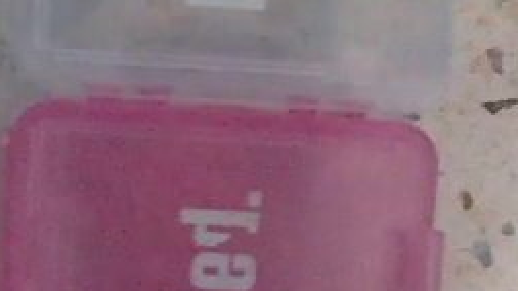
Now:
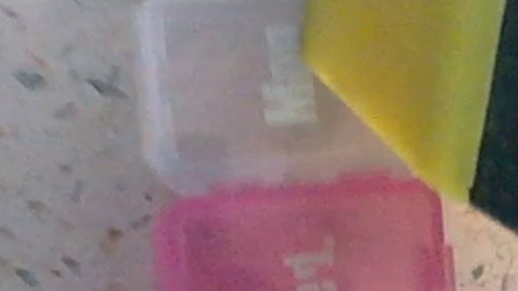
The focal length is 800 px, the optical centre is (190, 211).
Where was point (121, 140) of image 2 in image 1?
out of view
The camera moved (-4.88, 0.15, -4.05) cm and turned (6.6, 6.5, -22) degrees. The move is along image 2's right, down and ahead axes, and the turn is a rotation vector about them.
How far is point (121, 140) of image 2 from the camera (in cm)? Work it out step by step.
Match in image 1: out of view, so can't triangulate
Estimated depth: about 12.6 cm
